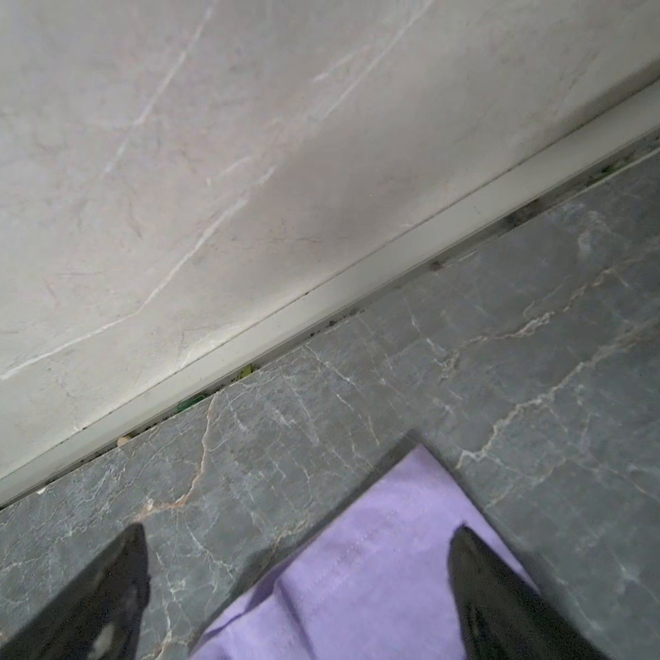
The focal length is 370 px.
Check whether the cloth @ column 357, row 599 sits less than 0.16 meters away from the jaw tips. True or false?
true
